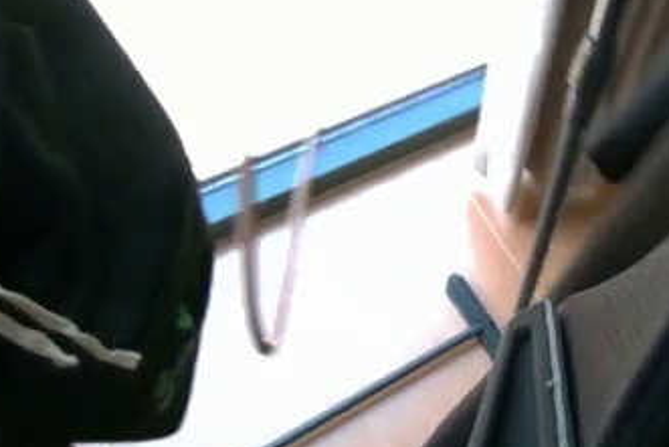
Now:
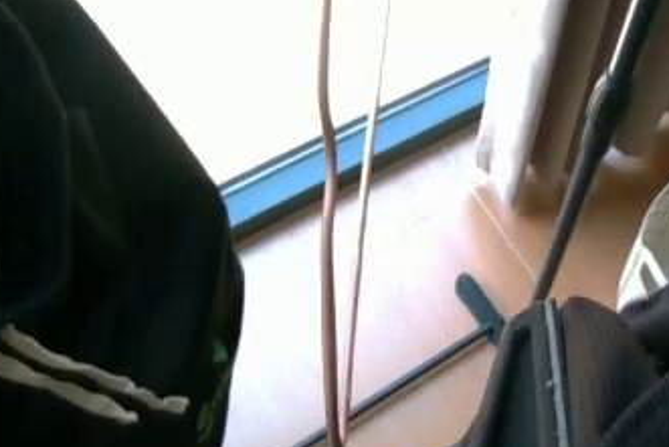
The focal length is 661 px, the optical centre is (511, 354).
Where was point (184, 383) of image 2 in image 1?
[139, 341]
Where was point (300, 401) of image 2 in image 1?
[281, 401]
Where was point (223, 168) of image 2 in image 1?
[216, 162]
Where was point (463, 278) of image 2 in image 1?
[454, 279]
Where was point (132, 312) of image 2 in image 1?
[80, 254]
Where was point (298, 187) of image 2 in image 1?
[283, 185]
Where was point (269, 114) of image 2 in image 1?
[266, 110]
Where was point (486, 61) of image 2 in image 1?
[482, 67]
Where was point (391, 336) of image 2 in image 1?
[376, 338]
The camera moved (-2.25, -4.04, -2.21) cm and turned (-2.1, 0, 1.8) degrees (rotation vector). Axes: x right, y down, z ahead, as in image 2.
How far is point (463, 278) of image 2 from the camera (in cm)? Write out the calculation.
Match in image 1: (454, 279)
Lens distortion: small
With the camera's turn undone = (454, 279) rotated by (2.1, 0, -1.8) degrees = (451, 256)
Disparity in y = 256 − 278 = -22 px
Pixels from centre = 256 − 354 = -98 px
Depth = (focal length × move down − pixels from centre × move ahead) / disparity = (661 × (-4.04) − (-98) × (-2.21)) / (-22) = (-2670.44 − 216.58) / (-22) = -2887.02 / (-22) = 131.2 cm
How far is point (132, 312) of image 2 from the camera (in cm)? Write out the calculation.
Match in image 1: (80, 254)
Lens distortion: small
With the camera's turn undone = (80, 254) rotated by (2.1, 0, -1.8) degrees = (74, 243)
Disparity in y = 243 − 312 = -69 px
Pixels from centre = 243 − 354 = -111 px
Depth = (focal length × move down − pixels from centre × move ahead) / disparity = (661 × (-4.04) − (-111) × (-2.21)) / (-69) = (-2670.44 − 245.31) / (-69) = -2915.75 / (-69) = 42.3 cm
